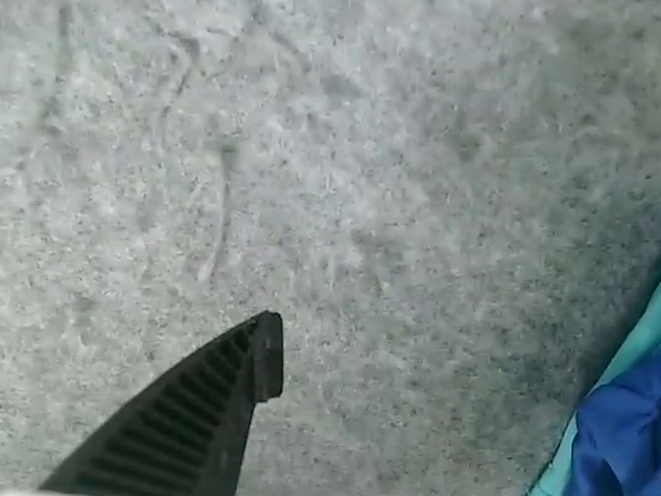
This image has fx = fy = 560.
estimated 3D distance, the point at x=405, y=417 to the point at x=344, y=245 (centimeters):
7.7
depth reading for the point at x=564, y=305 (centimeters):
21.0
measured distance the point at x=633, y=73 to the point at x=564, y=305 (centimeters):
8.3
depth at the point at x=633, y=73 (centimeters):
18.2
the point at x=405, y=417 camera range (centimeters):
22.5
dist the point at x=475, y=225 to the point at x=97, y=405 (centimeters):
15.7
depth of the point at x=317, y=173 (centimeters):
18.8
